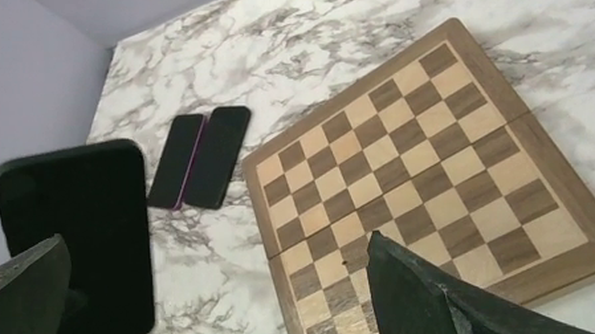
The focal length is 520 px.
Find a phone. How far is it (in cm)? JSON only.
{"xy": [210, 178], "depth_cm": 69.9}
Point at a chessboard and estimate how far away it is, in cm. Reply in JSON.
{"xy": [430, 155], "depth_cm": 49.0}
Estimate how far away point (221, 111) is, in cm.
73.3
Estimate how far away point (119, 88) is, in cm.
95.2
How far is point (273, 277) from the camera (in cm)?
55.1
